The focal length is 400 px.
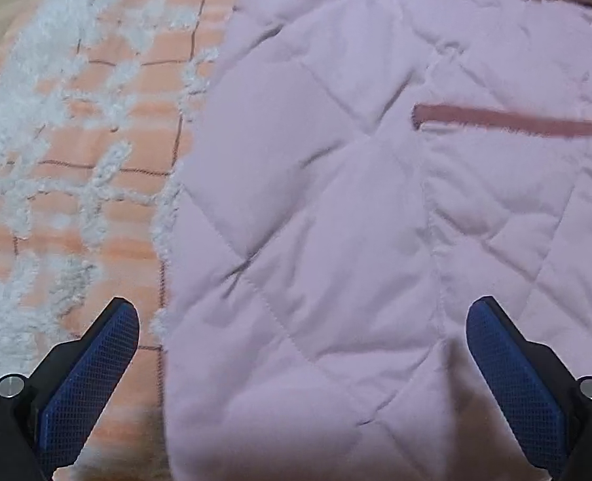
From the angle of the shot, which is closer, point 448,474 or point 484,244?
point 448,474

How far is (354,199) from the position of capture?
0.146 m

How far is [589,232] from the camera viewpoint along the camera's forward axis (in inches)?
5.64

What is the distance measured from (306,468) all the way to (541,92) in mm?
206

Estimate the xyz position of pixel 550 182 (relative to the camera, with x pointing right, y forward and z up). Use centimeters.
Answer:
(11.2, 15.1, 2.3)

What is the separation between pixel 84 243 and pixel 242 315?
0.266ft

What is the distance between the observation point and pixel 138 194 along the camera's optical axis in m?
0.166

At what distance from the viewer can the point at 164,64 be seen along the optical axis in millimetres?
199

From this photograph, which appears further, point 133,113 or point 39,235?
point 133,113

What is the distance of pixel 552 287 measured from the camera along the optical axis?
0.447 ft

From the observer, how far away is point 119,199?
0.165 meters

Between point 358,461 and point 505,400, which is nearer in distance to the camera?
point 505,400

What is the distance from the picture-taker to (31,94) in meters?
0.184

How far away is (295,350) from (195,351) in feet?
0.110

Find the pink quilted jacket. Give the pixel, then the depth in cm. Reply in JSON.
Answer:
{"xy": [432, 182], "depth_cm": 15.1}

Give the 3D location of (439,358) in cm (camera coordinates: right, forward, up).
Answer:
(5.0, 13.1, -4.2)

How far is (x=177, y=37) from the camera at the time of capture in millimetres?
208

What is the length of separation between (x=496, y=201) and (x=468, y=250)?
0.084ft
